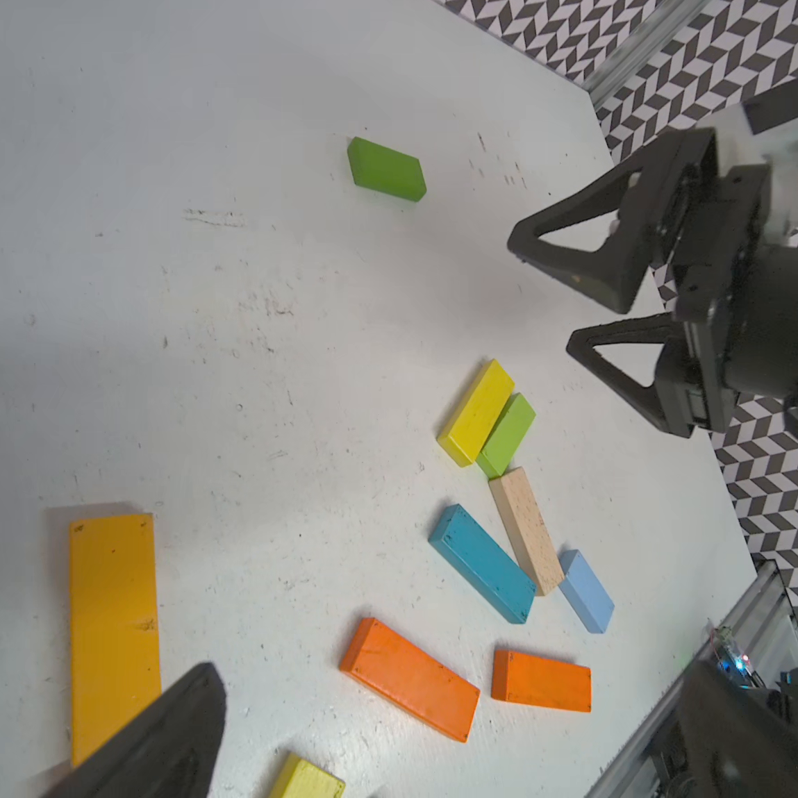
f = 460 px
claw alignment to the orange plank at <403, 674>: 0.015 metres to the left and 0.158 metres down.
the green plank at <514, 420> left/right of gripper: Right.
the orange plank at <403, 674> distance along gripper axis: 0.110 metres.
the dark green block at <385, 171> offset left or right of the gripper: 0.033 metres to the left.
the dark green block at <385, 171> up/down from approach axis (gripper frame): 0.078 metres up.
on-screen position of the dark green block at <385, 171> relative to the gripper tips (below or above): Above.
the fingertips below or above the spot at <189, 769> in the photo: Above.
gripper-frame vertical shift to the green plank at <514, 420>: 0.097 metres down.
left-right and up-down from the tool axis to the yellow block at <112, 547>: 0.134 metres to the left and 0.050 metres down.
